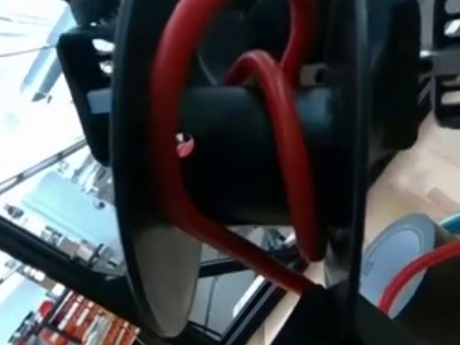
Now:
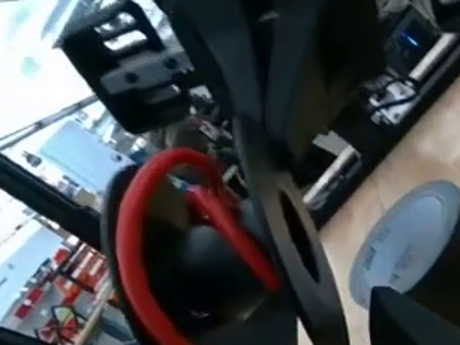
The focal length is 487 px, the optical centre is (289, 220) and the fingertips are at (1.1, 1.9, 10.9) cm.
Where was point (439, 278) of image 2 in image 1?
[422, 304]
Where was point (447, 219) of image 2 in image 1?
[424, 250]
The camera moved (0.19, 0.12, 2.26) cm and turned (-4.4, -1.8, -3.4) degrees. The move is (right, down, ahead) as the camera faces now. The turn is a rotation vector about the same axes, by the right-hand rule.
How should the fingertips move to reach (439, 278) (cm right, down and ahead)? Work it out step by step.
Match in image 1: (422, 304)
Lens distortion: small
Corrected for the turn = (422, 304) rotated by (4.4, 1.8, 3.4) degrees = (433, 275)
Disparity in x = 433 - 439 = -6 px, too small to triangulate
Depth by eye ≈ 29.2 cm
Right of the camera = (x - centre x) × depth / focal length = (439 - 289) × 29.2 / 487 = 9.0 cm
Down from the camera = (y - centre y) × depth / focal length = (278 - 220) × 29.2 / 487 = 3.5 cm
From the fingertips = (right, down, depth) - fingertips = (9.0, 3.5, 29.2) - (1.1, 1.9, 10.9) = (7.9, 1.6, 18.3) cm
Between the fingers? no
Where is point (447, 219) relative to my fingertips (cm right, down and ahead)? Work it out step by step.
Match in image 1: (424, 250)
Lens distortion: small
Corrected for the turn = (424, 250) rotated by (4.4, 1.8, 3.4) degrees = (439, 221)
Disparity in x = 439 - 447 = -8 px, too small to triangulate
Depth by eye ≈ 30.6 cm
Right of the camera = (x - centre x) × depth / focal length = (447 - 289) × 30.6 / 487 = 9.9 cm
Down from the camera = (y - centre y) × depth / focal length = (219 - 220) × 30.6 / 487 = -0.1 cm
From the fingertips = (right, down, depth) - fingertips = (9.9, -0.1, 30.6) - (1.1, 1.9, 10.9) = (8.8, -2.0, 19.7) cm
Between the fingers? no
